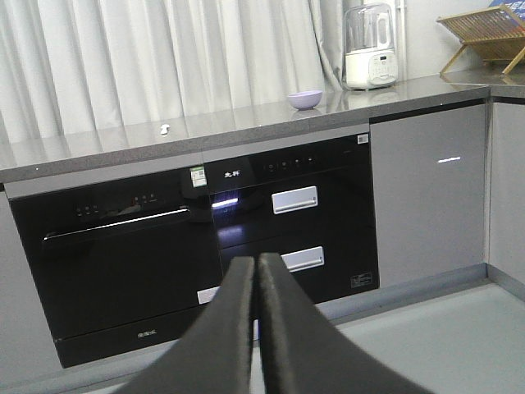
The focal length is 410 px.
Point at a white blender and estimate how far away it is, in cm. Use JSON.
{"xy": [371, 59], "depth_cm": 178.7}
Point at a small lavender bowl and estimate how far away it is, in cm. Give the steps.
Pixel: (303, 100)
Endpoints: (289, 102), (320, 98)
Size in the image = √((320 - 289)² + (102 - 98)²) = 31 px
Physical size ≈ 11.4 cm
Depth = focal length × physical size / size in the image = 410 × 11.4 / 31 = 150.8 cm
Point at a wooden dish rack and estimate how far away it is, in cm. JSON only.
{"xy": [493, 30], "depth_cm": 178.2}
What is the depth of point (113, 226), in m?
1.294
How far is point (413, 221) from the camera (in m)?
1.560
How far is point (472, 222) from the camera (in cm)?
162.0
